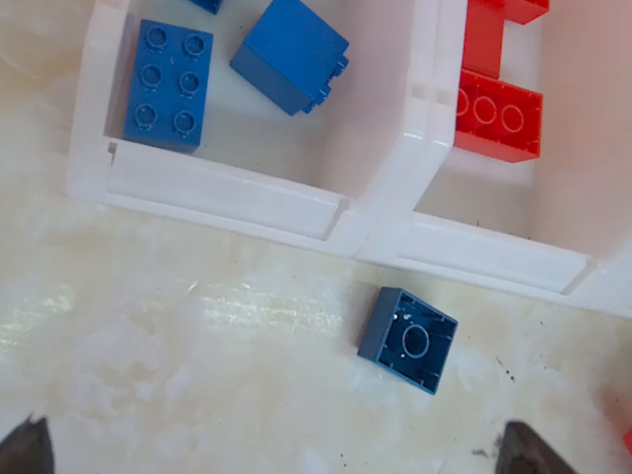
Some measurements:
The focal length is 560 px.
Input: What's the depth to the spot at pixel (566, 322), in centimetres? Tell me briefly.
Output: 31.4 centimetres or so.
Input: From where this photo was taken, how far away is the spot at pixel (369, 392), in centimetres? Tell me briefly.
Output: The depth is 27.3 centimetres.
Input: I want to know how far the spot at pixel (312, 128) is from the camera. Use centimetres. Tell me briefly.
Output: 26.7 centimetres or so.
